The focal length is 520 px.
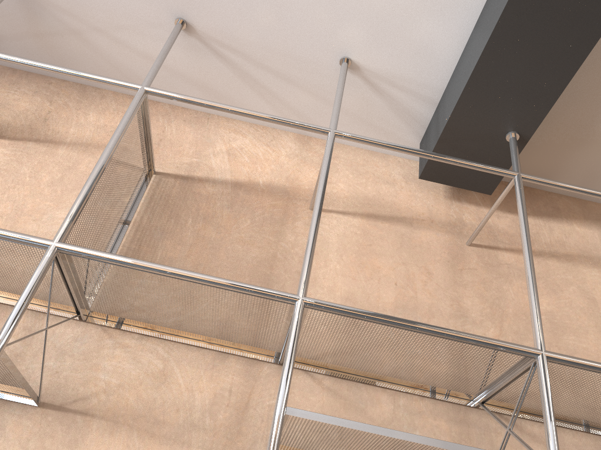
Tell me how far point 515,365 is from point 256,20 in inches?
50.2

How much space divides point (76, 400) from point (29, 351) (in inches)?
7.6

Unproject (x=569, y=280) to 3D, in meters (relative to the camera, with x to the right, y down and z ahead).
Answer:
(0.93, 0.20, 1.80)

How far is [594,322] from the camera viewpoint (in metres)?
1.71

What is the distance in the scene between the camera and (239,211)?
176cm

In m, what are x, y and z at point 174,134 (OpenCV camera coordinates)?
(-0.47, -0.33, 1.93)

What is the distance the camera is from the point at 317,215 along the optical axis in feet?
4.32

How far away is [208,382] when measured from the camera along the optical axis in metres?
1.40

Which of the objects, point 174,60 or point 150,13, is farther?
point 174,60

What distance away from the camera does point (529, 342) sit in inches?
64.1

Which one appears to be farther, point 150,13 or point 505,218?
point 505,218

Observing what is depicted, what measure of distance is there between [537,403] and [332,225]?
81 cm

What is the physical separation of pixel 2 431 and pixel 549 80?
170 cm

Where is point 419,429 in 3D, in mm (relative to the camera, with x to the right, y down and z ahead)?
(323, 559, 1414)

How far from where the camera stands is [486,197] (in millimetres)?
1981

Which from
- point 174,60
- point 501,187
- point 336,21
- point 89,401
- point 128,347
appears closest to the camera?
point 89,401

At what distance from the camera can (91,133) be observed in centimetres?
187

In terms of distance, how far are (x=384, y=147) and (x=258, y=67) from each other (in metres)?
0.59

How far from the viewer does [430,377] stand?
1.39 m

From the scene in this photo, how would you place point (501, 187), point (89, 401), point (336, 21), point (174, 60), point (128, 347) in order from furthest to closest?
point (501, 187) > point (174, 60) > point (336, 21) > point (128, 347) > point (89, 401)

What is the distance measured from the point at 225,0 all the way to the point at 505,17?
2.76 feet

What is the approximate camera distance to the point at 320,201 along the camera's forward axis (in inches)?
53.1

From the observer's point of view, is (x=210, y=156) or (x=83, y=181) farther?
(x=210, y=156)
